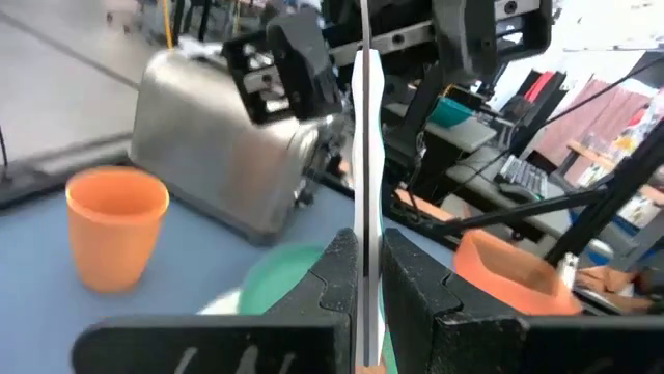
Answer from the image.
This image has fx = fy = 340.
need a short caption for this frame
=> Robot gripper above a blue tabletop
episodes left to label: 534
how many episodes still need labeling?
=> 534 episodes
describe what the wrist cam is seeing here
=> A black gripper is over a blue tabletop with a metallic toaster-like appliance and some colorful containers, with a cluttered lab or workshop area behind.
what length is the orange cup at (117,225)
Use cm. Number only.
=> 12.1
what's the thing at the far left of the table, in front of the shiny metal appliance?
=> It's an orange cup.
